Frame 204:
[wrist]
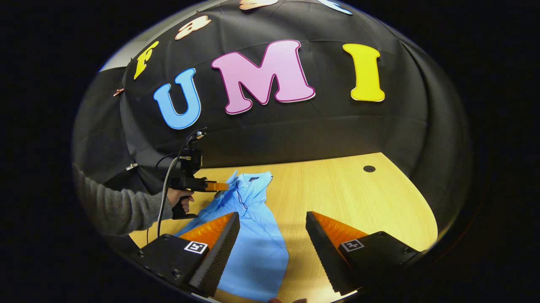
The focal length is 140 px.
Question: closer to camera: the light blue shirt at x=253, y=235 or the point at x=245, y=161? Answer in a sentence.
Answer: In this photo, of the light blue shirt at x=253, y=235 and the point at x=245, y=161, the one closer to the camera is the light blue shirt at x=253, y=235.

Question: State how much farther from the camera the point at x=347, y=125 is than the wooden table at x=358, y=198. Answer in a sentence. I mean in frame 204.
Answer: The additional distance from the camera to the point at x=347, y=125, beyond the wooden table at x=358, y=198, is 15 centimetres.

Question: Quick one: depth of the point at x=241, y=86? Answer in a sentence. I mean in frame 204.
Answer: From where the picture was taken, the point at x=241, y=86 is about 45 centimetres away.

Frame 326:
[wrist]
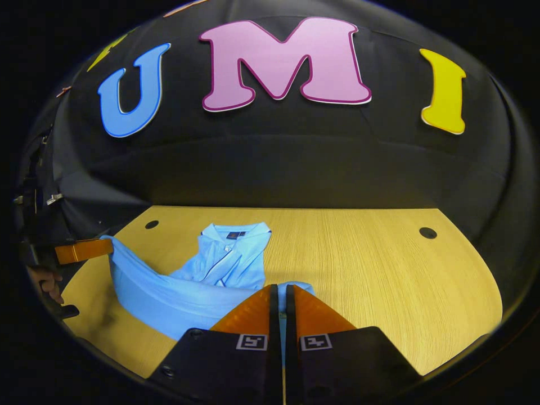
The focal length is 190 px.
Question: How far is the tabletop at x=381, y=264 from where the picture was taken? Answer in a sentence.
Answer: The distance from the camera to the tabletop at x=381, y=264 is 27 centimetres.

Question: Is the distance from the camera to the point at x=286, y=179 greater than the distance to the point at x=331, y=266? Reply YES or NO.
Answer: YES

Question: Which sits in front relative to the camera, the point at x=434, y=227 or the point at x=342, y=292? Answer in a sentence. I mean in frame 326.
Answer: Between the point at x=434, y=227 and the point at x=342, y=292, the one closer to the camera is the point at x=342, y=292.

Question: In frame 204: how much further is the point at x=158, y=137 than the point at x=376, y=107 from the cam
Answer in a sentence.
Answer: The front-to-back separation from the point at x=376, y=107 back to the point at x=158, y=137 is 24 centimetres.

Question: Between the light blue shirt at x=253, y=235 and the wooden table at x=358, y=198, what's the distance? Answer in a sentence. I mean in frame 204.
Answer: The distance separating the light blue shirt at x=253, y=235 and the wooden table at x=358, y=198 is roughly 33 centimetres.

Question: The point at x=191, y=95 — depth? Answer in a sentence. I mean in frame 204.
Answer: The point at x=191, y=95 lies at roughly 48 centimetres from the camera.

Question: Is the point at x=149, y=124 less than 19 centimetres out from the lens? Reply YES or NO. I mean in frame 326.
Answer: NO

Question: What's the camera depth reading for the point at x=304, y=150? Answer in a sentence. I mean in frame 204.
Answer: In camera coordinates, the point at x=304, y=150 has a depth of 59 centimetres.

